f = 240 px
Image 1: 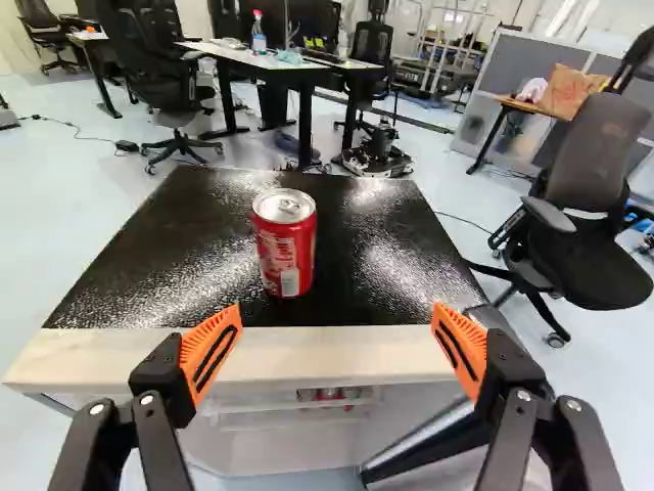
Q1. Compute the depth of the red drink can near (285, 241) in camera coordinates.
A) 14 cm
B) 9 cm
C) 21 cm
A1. C)

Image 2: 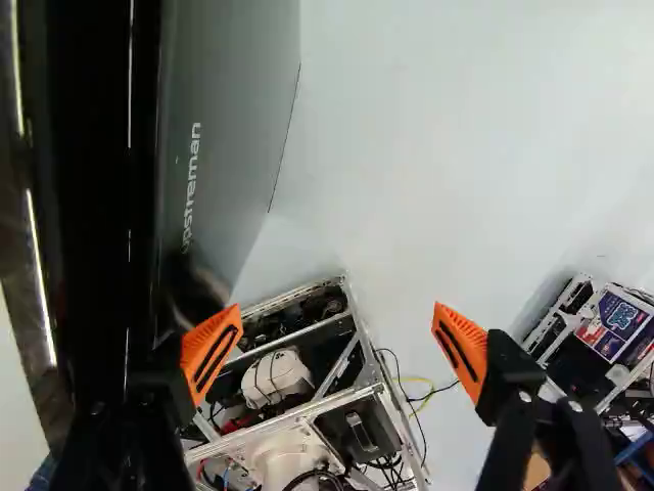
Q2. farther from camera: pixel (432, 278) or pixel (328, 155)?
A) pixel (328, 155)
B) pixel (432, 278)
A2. B)

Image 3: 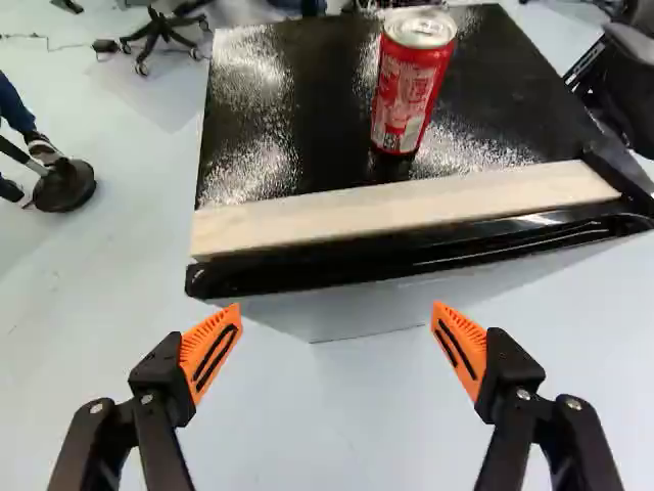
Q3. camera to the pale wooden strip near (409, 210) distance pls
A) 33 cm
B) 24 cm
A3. B)

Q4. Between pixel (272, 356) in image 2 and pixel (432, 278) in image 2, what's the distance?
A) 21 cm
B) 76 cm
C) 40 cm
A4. B)

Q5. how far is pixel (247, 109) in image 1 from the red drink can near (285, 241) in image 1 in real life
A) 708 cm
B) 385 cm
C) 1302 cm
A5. B)

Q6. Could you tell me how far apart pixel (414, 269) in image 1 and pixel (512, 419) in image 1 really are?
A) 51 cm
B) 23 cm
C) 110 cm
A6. B)

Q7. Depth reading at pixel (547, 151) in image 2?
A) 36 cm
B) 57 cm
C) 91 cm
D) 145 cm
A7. C)

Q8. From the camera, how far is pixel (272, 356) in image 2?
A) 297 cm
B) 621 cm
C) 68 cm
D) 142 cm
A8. C)

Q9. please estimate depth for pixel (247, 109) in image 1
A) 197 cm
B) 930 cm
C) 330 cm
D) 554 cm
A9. C)

